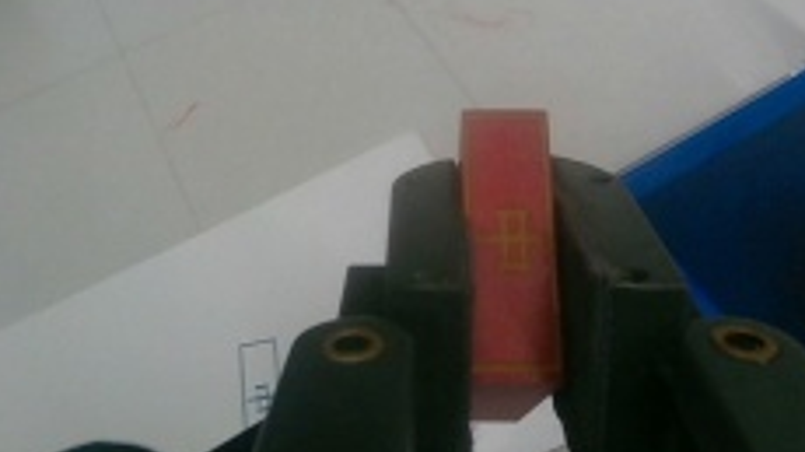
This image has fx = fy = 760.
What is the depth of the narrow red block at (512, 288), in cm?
9.7
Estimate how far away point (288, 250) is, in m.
0.216
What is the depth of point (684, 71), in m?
0.239
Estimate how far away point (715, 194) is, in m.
0.195
